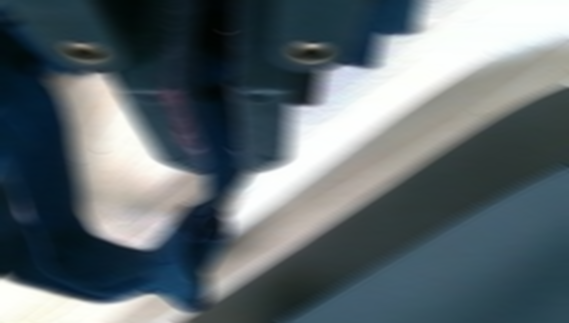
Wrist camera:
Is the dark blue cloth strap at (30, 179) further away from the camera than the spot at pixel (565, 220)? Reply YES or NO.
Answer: NO.
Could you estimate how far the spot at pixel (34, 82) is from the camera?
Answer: 101 millimeters.
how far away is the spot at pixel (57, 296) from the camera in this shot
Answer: 157 millimeters.
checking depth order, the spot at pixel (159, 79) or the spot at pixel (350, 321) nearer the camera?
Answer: The spot at pixel (159, 79).
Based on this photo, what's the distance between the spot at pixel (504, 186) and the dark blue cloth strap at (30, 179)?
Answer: 96 millimeters.
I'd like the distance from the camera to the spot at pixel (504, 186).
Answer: 96 millimeters.
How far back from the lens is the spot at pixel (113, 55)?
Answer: 69 millimeters.
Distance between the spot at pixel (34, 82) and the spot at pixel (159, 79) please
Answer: 43 millimeters.
